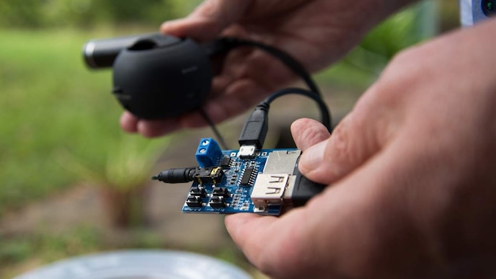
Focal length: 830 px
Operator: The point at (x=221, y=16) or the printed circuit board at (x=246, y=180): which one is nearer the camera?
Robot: The printed circuit board at (x=246, y=180).
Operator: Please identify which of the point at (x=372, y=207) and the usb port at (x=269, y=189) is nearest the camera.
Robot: The point at (x=372, y=207).
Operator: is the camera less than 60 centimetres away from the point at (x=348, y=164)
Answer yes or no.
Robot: Yes.
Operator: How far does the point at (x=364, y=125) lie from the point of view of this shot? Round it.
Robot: 30 centimetres.
